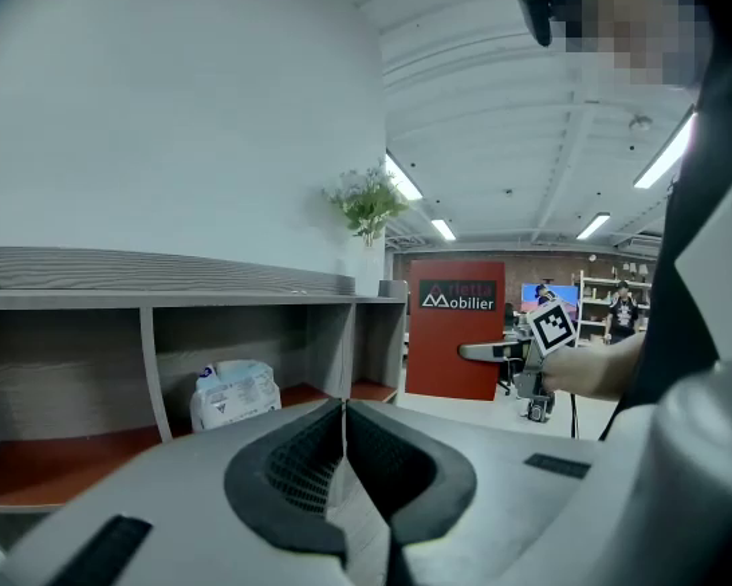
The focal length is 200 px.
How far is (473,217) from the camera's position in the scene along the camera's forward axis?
12.319 ft

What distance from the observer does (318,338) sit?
0.421 metres

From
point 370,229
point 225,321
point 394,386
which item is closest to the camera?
point 225,321

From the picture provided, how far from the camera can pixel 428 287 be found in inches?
14.60

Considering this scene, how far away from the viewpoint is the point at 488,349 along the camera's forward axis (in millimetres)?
310

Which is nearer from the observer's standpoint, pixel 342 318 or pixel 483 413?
pixel 342 318

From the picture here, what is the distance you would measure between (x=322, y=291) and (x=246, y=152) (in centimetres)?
33.3

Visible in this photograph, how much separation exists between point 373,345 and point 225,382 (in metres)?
0.459

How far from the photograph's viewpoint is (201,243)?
0.829 feet

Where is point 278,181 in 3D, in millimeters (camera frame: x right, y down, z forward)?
(-174, -230, 361)

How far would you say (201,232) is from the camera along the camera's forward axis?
0.251 m

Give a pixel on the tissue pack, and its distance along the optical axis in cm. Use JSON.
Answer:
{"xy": [236, 393], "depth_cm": 24.1}

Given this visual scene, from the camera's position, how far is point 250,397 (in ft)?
0.826

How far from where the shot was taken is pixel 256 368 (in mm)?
285

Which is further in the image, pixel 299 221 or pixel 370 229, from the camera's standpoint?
pixel 370 229

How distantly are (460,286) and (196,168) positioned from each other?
48.8cm

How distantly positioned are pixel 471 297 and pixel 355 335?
0.362m

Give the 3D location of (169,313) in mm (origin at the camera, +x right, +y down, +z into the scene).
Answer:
(-287, 27, 219)

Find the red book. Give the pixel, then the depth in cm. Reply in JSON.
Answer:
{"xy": [455, 329], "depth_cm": 35.4}
